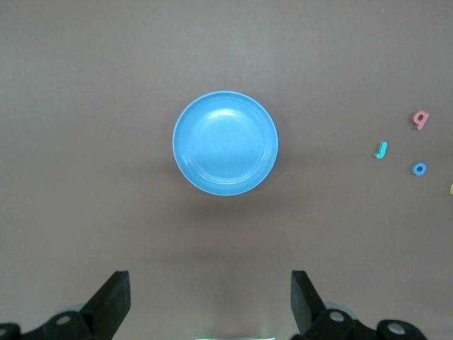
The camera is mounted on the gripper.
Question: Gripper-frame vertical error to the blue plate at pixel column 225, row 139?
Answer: It's 0.094 metres up in the gripper's frame.

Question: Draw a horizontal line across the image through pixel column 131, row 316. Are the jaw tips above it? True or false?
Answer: True.

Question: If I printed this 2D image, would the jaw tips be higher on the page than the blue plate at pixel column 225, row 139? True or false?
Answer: False.

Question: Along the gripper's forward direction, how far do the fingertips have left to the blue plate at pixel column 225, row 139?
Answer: That'd be 0.373 metres.

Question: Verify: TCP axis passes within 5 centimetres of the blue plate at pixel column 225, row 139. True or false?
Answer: false

